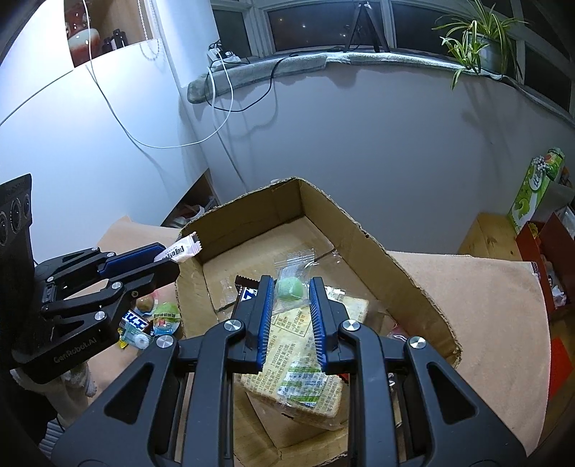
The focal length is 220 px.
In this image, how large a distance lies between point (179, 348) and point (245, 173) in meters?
0.706

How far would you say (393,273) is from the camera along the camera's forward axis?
6.49 inches

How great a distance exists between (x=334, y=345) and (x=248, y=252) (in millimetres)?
210

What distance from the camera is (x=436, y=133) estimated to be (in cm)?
43.4

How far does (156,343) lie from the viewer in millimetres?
60

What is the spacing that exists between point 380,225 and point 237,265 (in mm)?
587

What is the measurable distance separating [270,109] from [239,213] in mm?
408

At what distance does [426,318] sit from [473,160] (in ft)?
1.859

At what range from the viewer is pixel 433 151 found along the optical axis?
471 mm

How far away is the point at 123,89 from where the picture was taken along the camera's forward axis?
14.10 inches

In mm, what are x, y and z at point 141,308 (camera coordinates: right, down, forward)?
(-191, 106, 225)

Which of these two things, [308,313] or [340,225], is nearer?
[308,313]

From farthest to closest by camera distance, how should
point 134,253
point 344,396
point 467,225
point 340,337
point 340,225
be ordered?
point 467,225 > point 340,225 > point 134,253 > point 344,396 > point 340,337

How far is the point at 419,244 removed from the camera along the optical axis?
71.4 centimetres

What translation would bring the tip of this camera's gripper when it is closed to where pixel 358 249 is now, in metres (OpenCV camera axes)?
(0.065, -0.015, 0.076)

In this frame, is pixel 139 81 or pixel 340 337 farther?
pixel 139 81

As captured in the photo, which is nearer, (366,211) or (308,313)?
(308,313)

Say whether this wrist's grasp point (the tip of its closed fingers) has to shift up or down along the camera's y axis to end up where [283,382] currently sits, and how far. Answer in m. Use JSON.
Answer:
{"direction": "down", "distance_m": 0.078}

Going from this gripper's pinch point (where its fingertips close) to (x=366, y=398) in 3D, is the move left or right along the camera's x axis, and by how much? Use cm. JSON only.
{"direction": "right", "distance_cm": 2.0}

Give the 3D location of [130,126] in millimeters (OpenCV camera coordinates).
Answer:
(-405, -255, 417)

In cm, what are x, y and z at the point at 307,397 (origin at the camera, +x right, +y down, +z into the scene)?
(1.3, 12.1, 12.2)

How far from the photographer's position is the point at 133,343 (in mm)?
181

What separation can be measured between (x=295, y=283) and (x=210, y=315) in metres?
0.133

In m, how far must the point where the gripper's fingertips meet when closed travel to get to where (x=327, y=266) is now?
0.118

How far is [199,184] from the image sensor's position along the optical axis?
2.582 feet

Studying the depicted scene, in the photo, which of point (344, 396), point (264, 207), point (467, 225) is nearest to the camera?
point (344, 396)

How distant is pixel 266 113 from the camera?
1.803ft
